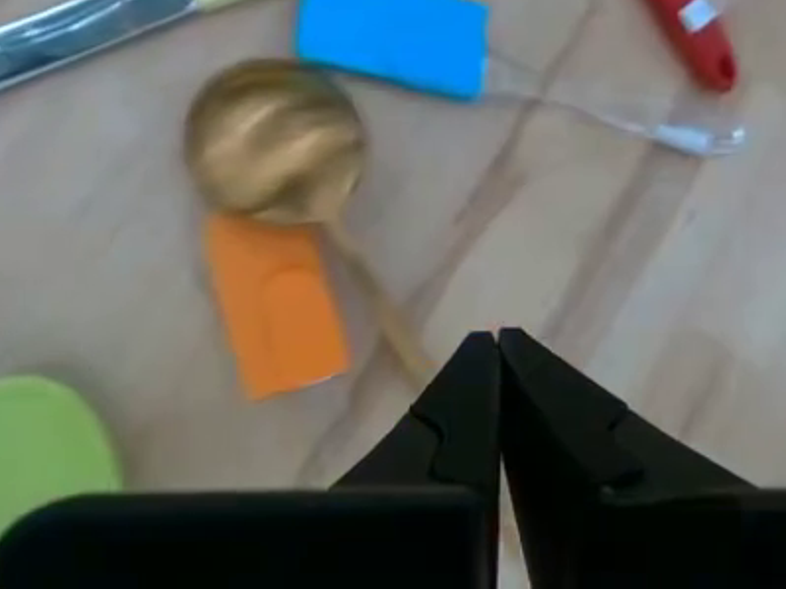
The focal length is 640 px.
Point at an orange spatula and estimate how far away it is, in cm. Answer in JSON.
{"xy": [278, 302], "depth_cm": 18.8}
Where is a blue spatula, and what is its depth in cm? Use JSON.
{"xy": [391, 34], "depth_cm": 19.8}
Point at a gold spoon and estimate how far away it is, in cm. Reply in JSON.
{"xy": [272, 138], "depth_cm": 18.9}
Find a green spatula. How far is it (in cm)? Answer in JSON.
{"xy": [18, 459], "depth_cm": 16.1}
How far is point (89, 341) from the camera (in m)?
0.177
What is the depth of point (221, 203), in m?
0.183
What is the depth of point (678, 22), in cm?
23.0
